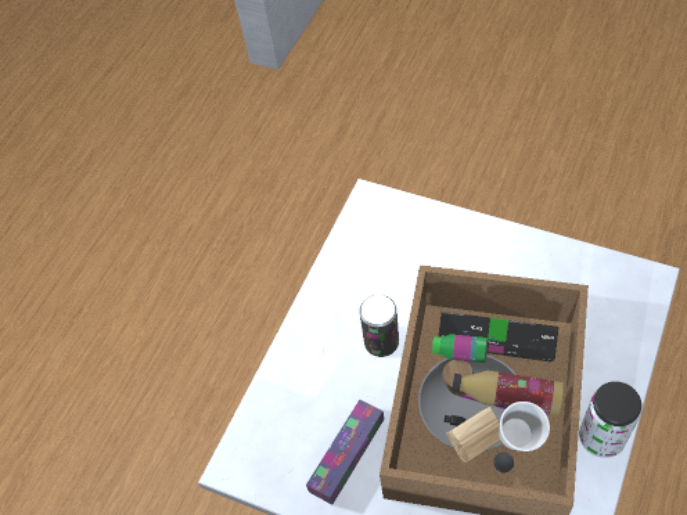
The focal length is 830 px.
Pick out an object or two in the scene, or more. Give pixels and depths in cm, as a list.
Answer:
- bottle [511,389]: 134.3 cm
- jar [610,418]: 126.9 cm
- can [380,326]: 143.6 cm
- block [475,435]: 133.2 cm

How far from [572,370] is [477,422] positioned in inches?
7.60

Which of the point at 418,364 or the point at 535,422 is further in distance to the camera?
the point at 418,364

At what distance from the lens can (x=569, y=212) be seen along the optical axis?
255.8cm

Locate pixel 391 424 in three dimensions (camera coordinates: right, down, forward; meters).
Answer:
(0.077, 0.270, 1.329)

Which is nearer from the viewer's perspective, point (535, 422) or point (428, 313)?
point (535, 422)

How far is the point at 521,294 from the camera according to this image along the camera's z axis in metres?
1.49

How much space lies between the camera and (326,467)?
1.38 m

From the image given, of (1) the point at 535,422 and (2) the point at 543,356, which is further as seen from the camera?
(2) the point at 543,356

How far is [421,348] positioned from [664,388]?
3.285ft

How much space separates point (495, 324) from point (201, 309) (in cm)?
124.2

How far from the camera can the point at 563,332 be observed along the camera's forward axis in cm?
152.3

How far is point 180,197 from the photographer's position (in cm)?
273.7

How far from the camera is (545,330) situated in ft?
4.71

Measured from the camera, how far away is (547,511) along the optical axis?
1271 mm

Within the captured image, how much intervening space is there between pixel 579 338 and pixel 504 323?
0.13m

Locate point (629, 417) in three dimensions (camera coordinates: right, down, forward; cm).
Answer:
(44.6, 24.9, 126.7)

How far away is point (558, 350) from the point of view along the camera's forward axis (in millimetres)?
1503
